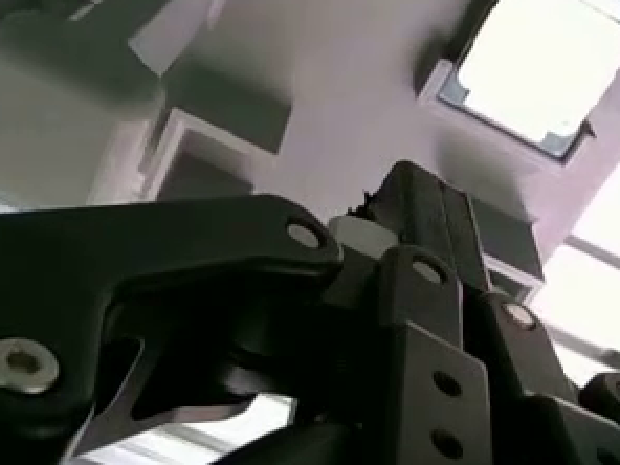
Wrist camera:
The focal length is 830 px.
Would you say the cpu at pixel 539,57 lies more than 60 cm from where the camera is? Yes or no?
no
Would you say the spot at 447,38 lies more than 50 cm from where the camera is? Yes or no?
no
Would you say the spot at 547,183 lies more than 54 cm from where the camera is? Yes or no?
no
